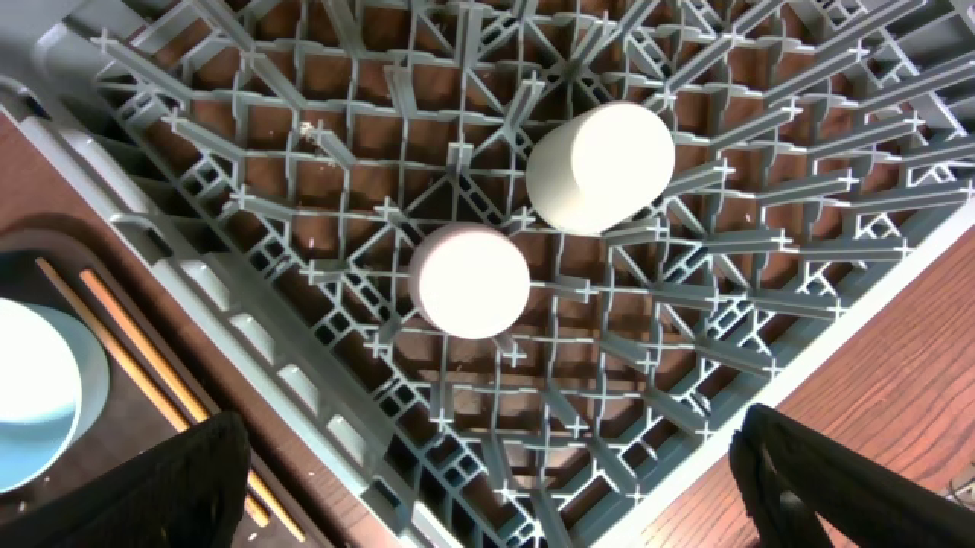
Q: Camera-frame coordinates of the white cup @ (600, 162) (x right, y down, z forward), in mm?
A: (61, -57, 258)
